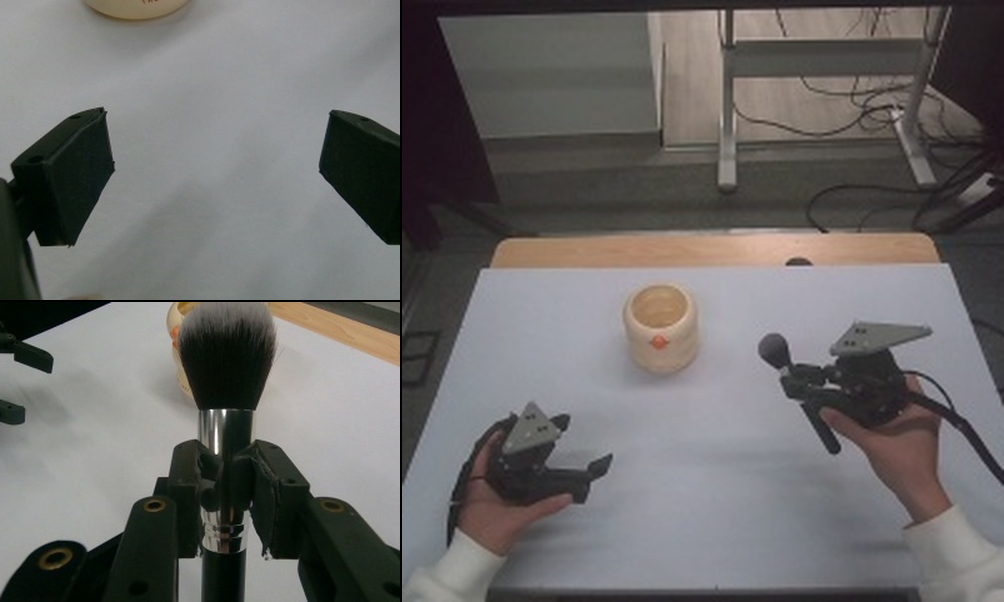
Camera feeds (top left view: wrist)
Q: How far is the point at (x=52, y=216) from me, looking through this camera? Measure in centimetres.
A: The camera is separated from the point at (x=52, y=216) by 7 centimetres.
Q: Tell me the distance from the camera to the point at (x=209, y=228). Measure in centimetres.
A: The estimated depth of the point at (x=209, y=228) from the camera is 13 centimetres.
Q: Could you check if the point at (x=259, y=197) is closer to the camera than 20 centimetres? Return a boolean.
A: True
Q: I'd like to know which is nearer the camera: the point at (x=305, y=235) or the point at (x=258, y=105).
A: Between the point at (x=305, y=235) and the point at (x=258, y=105), the one closer to the camera is the point at (x=305, y=235).
